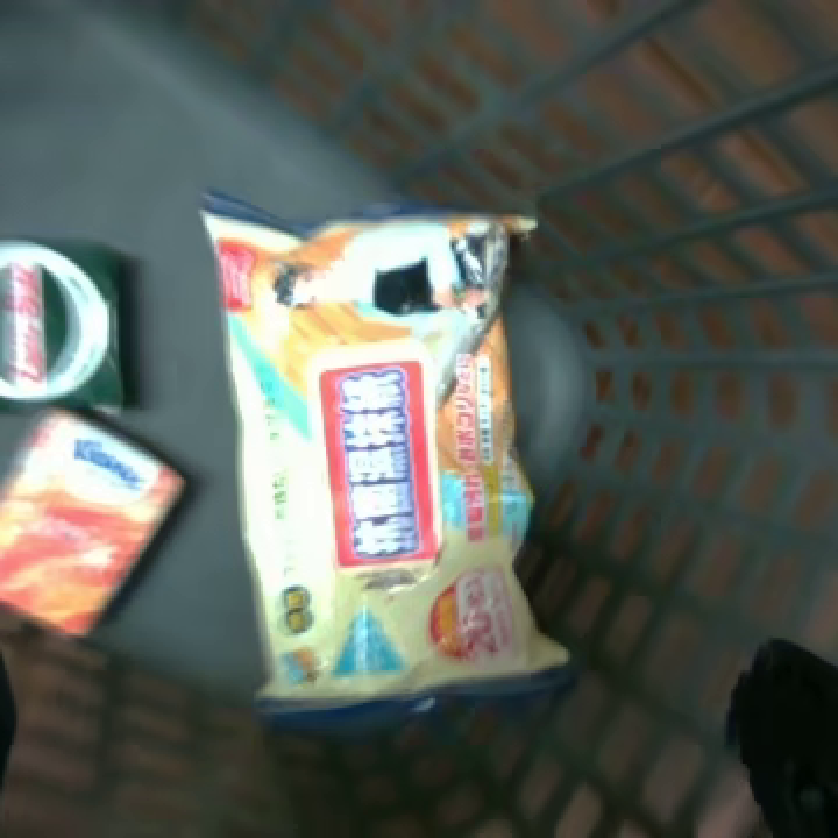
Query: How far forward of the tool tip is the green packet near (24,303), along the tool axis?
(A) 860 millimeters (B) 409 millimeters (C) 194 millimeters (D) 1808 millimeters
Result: (C) 194 millimeters
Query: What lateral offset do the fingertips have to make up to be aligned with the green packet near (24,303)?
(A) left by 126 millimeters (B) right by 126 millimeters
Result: (A) left by 126 millimeters
